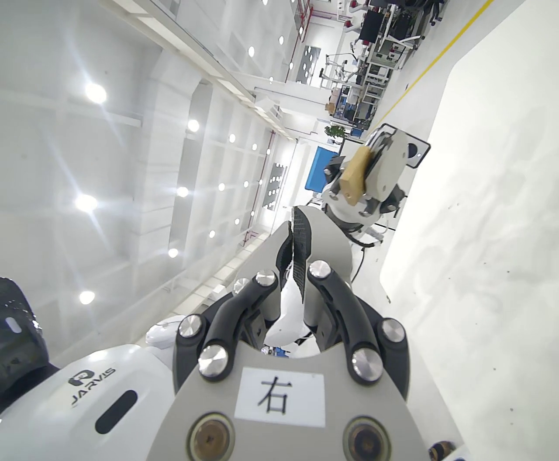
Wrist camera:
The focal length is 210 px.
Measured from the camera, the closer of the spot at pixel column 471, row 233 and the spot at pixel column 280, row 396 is the spot at pixel column 280, row 396.
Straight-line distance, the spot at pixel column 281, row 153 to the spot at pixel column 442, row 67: 4.38 m.
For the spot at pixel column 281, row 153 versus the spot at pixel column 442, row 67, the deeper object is the spot at pixel column 281, row 153.
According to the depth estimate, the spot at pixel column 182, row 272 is 4.53 m from the camera.
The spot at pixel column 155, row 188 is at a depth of 3.33 m.
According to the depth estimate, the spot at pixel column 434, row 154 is 0.48 m from the camera.
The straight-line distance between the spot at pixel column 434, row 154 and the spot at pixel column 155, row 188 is 3.73 m.
